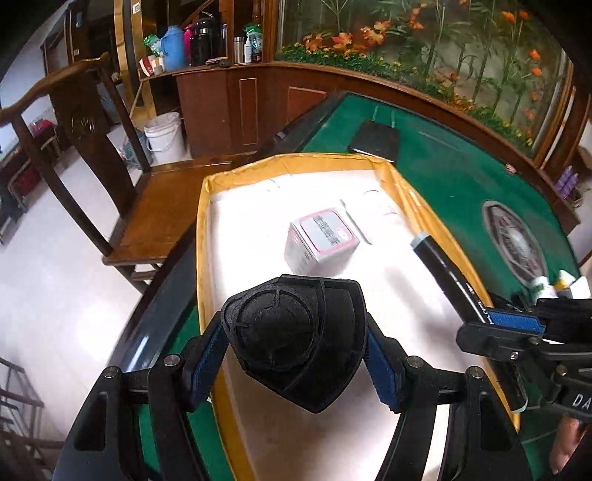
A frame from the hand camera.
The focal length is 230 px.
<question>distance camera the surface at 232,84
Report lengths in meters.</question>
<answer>0.996 meters</answer>
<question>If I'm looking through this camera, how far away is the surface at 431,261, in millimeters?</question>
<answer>117 millimeters</answer>
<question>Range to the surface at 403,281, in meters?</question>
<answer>0.175 meters</answer>
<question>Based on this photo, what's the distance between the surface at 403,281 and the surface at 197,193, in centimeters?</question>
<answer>60.0 centimeters</answer>
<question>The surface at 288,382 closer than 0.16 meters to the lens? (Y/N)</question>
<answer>Y</answer>
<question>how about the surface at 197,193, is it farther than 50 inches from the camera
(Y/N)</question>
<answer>N</answer>
